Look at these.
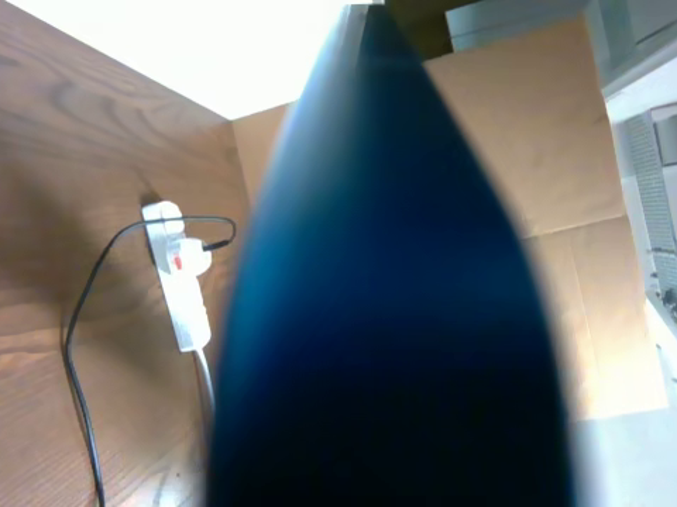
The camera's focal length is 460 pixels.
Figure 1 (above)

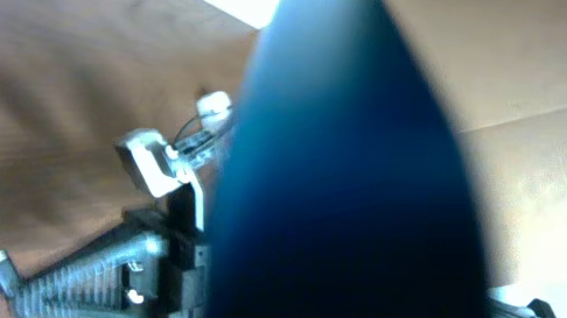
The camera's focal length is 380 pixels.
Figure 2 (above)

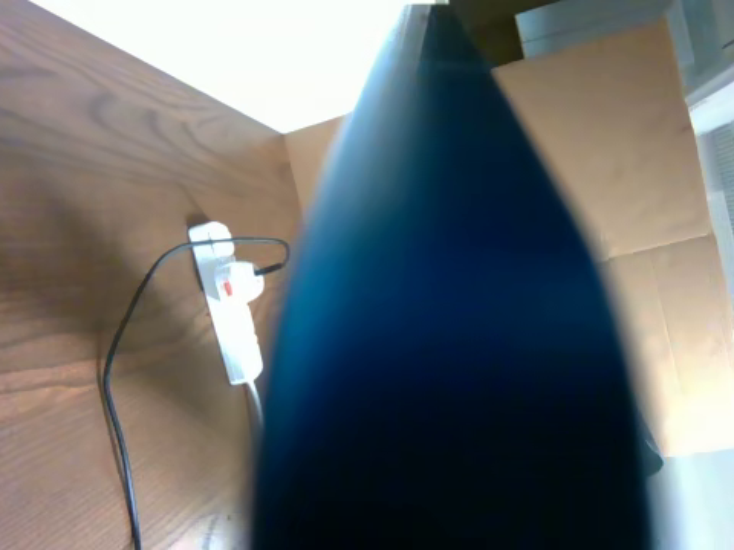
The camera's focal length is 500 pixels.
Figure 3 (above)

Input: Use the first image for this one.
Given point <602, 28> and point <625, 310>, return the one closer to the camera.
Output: Point <625, 310>, it seems.
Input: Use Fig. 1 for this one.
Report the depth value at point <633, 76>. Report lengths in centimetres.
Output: It's about 218.1 cm away.
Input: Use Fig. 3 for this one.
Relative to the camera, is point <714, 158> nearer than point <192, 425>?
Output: no
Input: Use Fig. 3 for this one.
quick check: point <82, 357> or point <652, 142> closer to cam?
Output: Pretty sure it's point <82, 357>.
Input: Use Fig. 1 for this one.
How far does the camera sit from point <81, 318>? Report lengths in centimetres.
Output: Close to 47.2 cm.
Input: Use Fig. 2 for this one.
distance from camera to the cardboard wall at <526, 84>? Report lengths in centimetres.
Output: Roughly 84.7 cm from the viewpoint.
